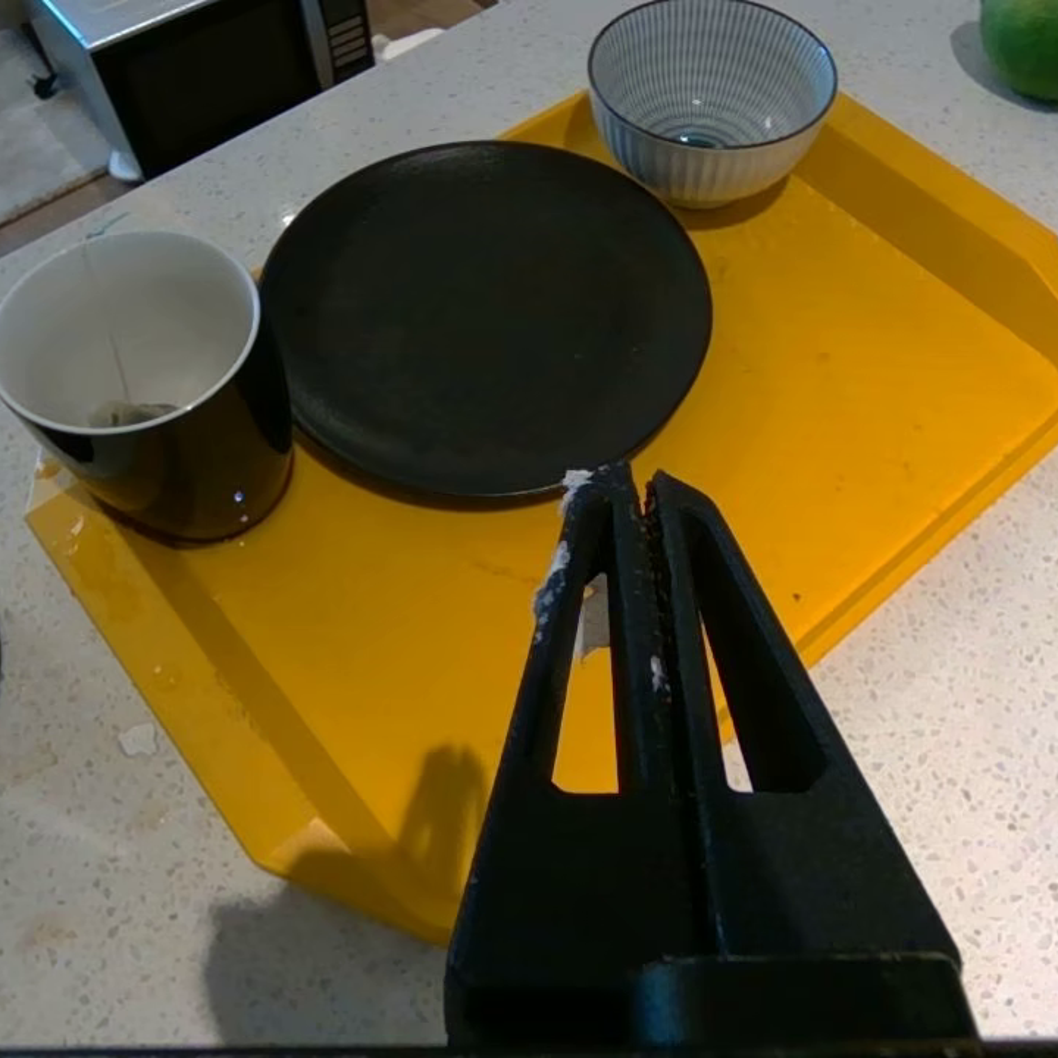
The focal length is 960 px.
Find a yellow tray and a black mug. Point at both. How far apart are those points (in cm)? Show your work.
Yellow tray: pixel (319, 641), depth ≈ 37.0 cm
Black mug: pixel (135, 365), depth ≈ 37.4 cm
Difference in the image plane ≈ 13.1 cm
Depth difference = 37.4 - 37.0 = 0.4 cm
Total distance = √(difference in the image plane² + depth difference²) = √(13.1² + 0.4²) = 13.1 cm
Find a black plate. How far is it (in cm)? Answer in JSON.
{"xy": [488, 313], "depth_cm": 43.7}
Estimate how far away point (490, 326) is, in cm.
43.4
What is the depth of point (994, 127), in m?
0.521
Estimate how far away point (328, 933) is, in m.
0.321
